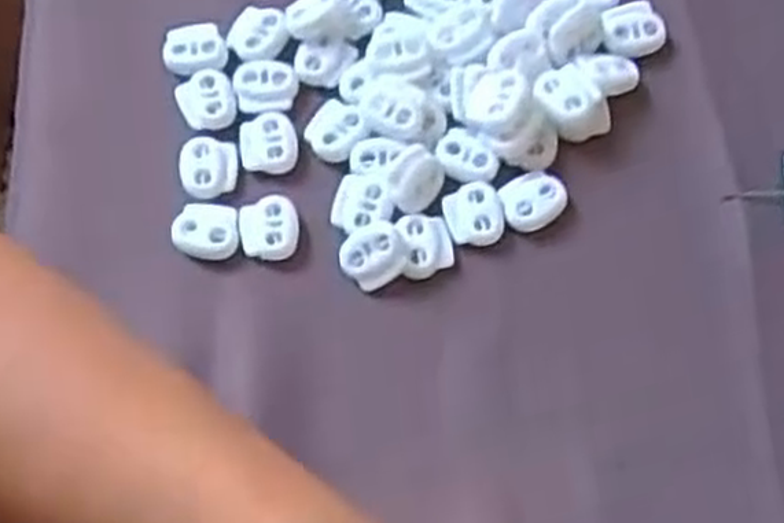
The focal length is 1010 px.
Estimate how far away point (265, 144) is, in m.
0.34
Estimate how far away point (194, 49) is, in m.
0.35
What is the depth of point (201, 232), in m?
0.33
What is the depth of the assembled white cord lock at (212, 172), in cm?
33.9
